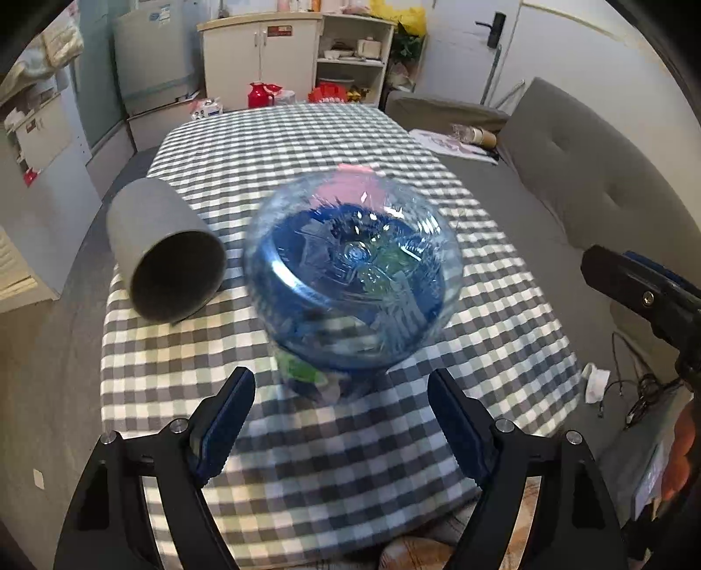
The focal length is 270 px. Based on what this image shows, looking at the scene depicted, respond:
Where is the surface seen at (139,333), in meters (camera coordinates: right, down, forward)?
(-0.147, 0.024, 0.157)

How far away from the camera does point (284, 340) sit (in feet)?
0.245

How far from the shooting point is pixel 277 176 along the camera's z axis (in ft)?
0.868

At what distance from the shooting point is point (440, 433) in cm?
14.7

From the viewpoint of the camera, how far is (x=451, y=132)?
87.7cm

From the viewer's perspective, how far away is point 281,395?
0.151 metres

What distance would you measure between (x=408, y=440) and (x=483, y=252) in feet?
0.619

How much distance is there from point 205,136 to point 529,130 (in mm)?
1101

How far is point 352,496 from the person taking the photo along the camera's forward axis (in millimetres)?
122

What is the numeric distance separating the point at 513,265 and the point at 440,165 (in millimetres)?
176

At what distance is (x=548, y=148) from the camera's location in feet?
2.133

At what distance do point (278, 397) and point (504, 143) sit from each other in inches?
48.60

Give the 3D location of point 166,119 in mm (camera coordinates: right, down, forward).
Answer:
(-1119, -1156, 1166)

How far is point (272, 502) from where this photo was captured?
11.5 cm

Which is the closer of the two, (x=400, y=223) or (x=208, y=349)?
(x=400, y=223)

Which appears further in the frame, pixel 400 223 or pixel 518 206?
pixel 518 206

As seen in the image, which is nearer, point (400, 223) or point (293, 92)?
point (400, 223)

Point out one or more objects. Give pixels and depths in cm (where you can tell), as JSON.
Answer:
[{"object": "clear blue-labelled water bottle", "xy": [353, 281]}, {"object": "grey cup", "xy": [164, 252], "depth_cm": 17.9}]
